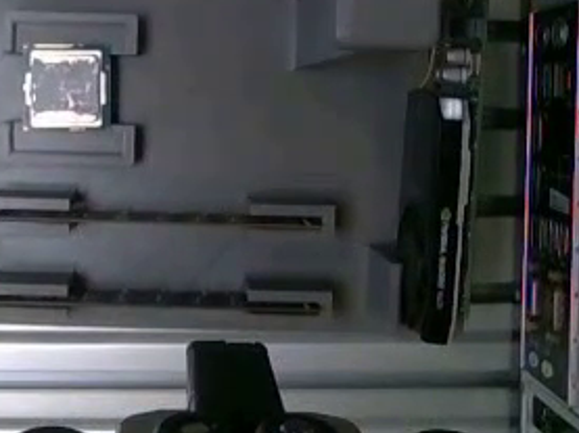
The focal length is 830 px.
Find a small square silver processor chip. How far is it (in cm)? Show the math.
Pixel: (65, 88)
Edges: (24, 88), (107, 88)
Size in the image = 107 - 24 = 83 px
True size ≈ 3.5 cm
Distance from the camera = focal length * true size / size in the image = 830 * 3.5 / 83 = 35.0 cm
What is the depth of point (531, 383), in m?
0.353
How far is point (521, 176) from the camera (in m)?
0.370
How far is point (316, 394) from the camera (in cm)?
36.7
